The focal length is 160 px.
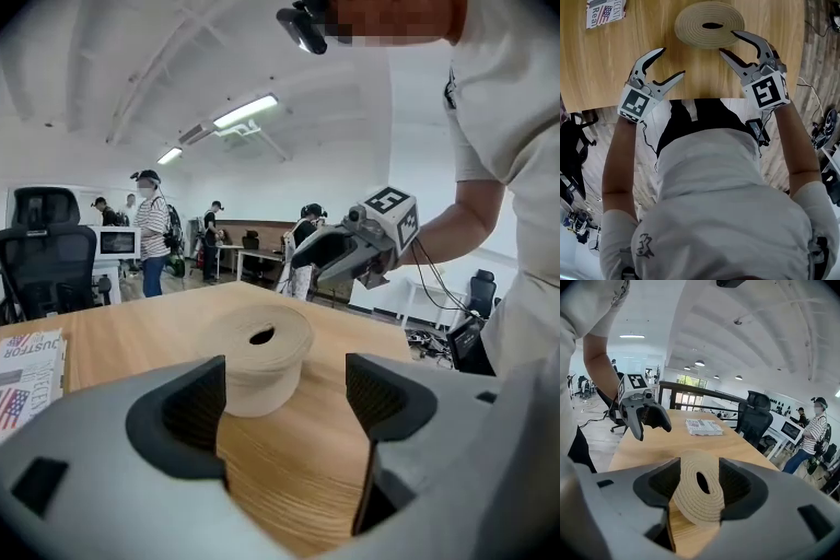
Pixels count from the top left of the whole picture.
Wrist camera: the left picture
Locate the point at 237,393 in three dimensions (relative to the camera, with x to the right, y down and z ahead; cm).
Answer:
(-5.3, 14.0, 17.6)

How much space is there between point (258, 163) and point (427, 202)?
3.515 m

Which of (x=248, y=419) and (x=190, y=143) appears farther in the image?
(x=190, y=143)

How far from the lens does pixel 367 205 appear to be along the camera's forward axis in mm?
217

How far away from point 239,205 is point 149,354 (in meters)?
4.156

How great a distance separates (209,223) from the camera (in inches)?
125.65

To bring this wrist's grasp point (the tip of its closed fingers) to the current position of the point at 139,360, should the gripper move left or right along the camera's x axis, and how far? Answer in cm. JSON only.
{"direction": "left", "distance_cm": 28.2}

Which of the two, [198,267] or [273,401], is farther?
[198,267]

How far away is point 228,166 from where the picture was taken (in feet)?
12.488

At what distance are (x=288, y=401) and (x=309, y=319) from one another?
0.325 meters

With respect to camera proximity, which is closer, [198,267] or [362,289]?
[362,289]

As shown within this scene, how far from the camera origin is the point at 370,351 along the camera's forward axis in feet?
1.204

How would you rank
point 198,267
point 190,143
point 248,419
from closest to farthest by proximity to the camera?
point 248,419, point 190,143, point 198,267

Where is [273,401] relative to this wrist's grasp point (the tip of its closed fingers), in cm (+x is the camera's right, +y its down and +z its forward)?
(-2.3, 11.6, 9.1)

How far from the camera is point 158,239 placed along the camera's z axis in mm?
1363

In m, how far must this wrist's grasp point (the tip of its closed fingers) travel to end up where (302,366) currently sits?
0.235

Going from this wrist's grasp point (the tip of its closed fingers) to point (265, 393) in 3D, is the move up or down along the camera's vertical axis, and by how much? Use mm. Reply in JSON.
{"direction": "down", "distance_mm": 96}

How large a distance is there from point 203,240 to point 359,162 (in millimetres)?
3415

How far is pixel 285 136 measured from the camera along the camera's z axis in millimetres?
2643

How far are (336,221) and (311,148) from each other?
1622 mm

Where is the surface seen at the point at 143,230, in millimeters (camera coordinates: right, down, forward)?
(-1264, -446, 1261)

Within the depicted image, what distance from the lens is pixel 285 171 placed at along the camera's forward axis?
3.108m

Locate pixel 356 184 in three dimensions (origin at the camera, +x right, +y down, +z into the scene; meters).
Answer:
(1.345, -1.713, 2.538)

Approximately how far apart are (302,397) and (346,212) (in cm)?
309.1

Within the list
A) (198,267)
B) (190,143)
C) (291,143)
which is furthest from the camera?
(198,267)

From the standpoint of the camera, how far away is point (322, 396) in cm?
23.7

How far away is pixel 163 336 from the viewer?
33.8 cm
